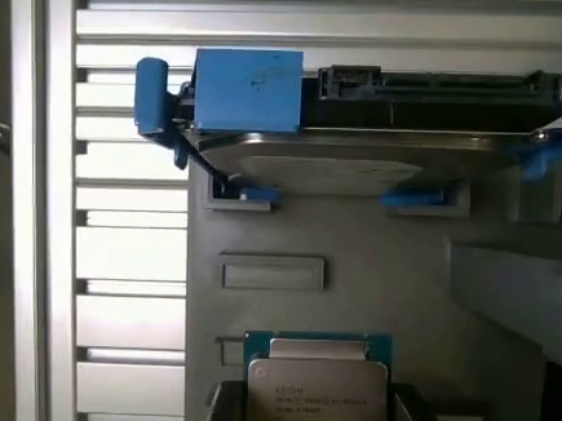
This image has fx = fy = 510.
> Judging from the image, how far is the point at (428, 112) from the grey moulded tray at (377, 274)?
159 mm.
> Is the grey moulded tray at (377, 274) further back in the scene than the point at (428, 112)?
Yes.
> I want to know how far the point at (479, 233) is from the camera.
276 mm.
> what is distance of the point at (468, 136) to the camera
132 mm.
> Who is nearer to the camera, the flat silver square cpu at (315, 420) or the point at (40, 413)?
The flat silver square cpu at (315, 420).
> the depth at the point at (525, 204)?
268 mm.
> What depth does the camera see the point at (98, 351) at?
290 mm.
